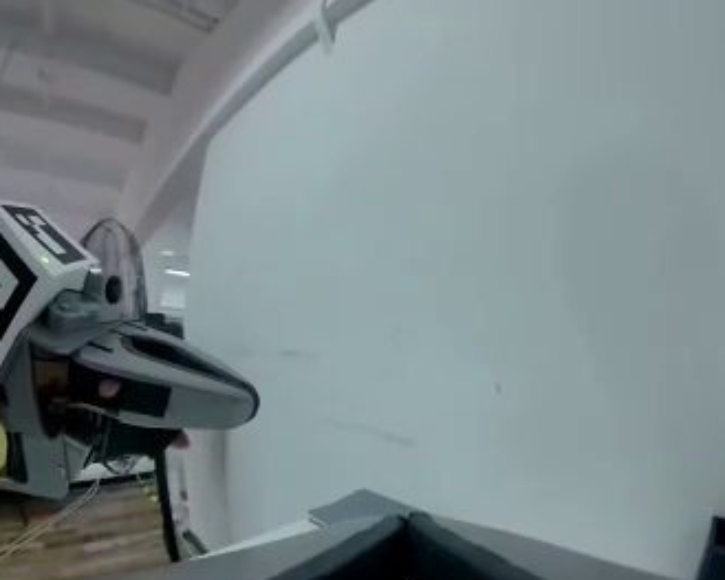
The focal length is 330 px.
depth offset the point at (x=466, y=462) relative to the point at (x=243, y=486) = -57.1 cm
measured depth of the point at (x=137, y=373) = 15.9 cm
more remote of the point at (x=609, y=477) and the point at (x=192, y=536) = the point at (x=192, y=536)
